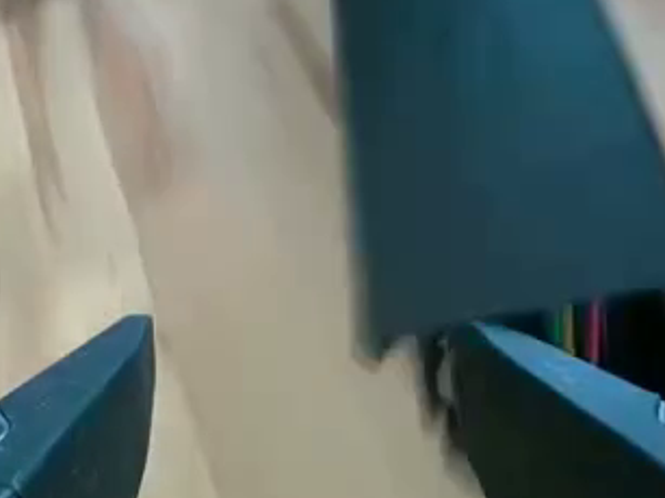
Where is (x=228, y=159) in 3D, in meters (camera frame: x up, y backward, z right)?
(0.035, -0.266, -0.040)

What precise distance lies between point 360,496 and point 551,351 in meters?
0.12

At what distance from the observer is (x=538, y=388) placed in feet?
0.28

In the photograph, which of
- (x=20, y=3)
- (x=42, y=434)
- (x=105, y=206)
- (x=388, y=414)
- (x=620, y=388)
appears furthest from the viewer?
(x=20, y=3)

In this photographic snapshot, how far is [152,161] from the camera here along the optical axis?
286 mm

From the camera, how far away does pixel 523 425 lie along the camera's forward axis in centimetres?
8.7

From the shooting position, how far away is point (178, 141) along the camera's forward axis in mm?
282

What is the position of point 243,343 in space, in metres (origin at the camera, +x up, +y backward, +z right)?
(-0.031, -0.233, -0.030)

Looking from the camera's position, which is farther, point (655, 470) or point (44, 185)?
point (44, 185)

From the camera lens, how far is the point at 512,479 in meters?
0.09

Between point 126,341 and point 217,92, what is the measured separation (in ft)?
0.68

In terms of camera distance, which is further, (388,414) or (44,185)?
(44,185)

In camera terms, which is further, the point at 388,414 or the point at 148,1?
the point at 148,1

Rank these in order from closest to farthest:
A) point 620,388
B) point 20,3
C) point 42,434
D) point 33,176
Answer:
1. point 42,434
2. point 620,388
3. point 33,176
4. point 20,3

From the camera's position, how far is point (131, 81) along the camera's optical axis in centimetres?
31.2

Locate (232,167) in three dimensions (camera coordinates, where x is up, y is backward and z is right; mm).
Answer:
(31, -263, -38)

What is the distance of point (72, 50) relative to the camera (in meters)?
0.34

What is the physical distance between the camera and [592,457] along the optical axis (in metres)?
0.07

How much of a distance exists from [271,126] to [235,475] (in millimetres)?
124

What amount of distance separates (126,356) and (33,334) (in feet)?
0.74

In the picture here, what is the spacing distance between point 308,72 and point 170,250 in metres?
0.09

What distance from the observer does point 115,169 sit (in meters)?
0.29

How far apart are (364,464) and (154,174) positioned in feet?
0.48
